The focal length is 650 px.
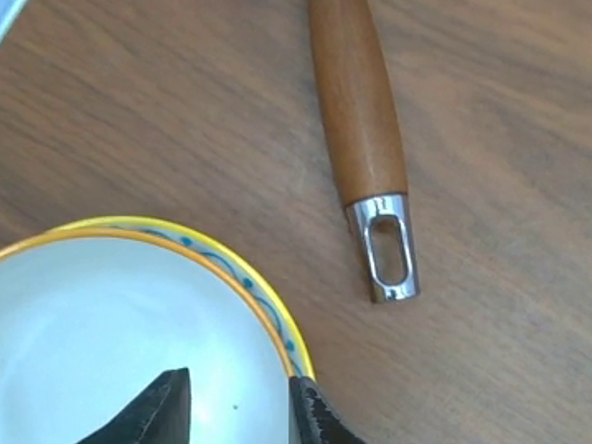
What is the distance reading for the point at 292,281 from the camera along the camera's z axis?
0.792ft

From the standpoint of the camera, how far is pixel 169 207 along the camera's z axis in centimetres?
24.7

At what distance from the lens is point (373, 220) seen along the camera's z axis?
218mm

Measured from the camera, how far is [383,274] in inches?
8.78

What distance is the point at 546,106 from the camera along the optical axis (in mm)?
243

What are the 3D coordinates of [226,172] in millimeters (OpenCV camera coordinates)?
(-27, -18, 247)

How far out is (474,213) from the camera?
0.789 ft

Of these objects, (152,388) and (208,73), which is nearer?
(152,388)

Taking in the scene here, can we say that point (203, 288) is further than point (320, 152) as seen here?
No

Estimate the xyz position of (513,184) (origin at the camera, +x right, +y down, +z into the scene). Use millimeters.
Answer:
(80, -14, 241)

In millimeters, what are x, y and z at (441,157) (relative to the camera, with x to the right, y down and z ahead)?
(53, -23, 243)

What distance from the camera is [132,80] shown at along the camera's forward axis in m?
0.252

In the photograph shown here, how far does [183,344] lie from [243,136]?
88 mm

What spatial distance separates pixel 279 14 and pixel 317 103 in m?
0.037

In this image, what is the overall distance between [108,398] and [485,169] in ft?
0.511

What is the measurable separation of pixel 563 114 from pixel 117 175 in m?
0.168

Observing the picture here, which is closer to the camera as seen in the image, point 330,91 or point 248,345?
point 248,345

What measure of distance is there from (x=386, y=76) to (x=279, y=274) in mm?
80

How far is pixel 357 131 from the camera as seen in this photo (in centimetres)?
22.4

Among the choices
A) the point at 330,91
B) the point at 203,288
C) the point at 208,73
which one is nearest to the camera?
the point at 203,288

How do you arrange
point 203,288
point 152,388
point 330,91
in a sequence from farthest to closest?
1. point 330,91
2. point 203,288
3. point 152,388

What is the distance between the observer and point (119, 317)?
0.193 meters
